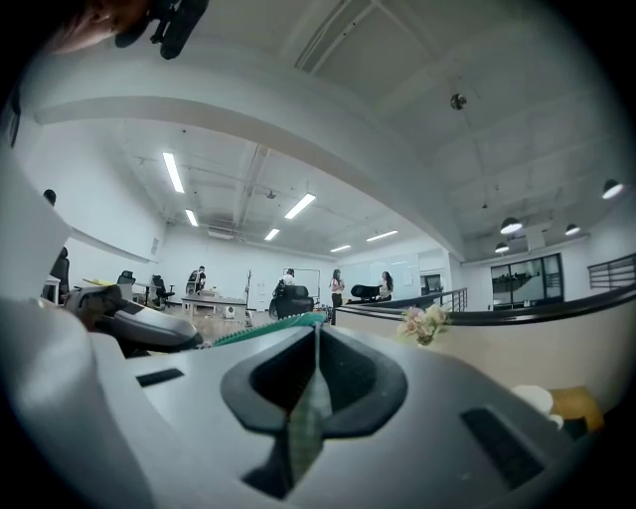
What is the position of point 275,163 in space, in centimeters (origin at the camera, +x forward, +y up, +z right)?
(278.8, 182.7, -88.4)

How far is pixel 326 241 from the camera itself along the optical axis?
5877 mm

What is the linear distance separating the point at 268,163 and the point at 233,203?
75.57 inches

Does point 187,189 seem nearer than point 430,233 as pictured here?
No

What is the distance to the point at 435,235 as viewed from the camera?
8.295 ft

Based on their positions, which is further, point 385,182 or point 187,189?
point 187,189

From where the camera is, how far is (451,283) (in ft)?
11.481

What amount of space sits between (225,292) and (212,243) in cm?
187.6

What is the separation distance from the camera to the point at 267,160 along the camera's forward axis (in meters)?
2.694

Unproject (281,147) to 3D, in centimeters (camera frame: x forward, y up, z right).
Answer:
(99.3, 79.4, -27.9)

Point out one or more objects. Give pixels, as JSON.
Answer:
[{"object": "zipper teeth", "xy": [255, 329]}]

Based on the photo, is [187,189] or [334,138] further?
[187,189]

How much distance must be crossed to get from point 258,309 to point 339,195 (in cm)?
477.3

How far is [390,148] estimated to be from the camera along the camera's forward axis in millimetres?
1740

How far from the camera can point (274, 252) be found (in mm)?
5860

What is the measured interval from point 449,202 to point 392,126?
302.0 centimetres

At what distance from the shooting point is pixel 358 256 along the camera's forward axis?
19.134 ft

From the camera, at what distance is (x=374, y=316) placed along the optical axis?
2.305 ft
